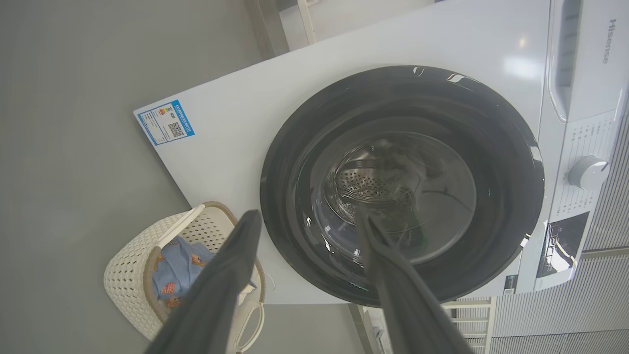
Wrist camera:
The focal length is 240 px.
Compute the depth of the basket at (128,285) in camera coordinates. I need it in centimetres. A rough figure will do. 34 cm
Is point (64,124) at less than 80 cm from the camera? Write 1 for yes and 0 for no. 1
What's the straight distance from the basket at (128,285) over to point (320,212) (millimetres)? 344 mm
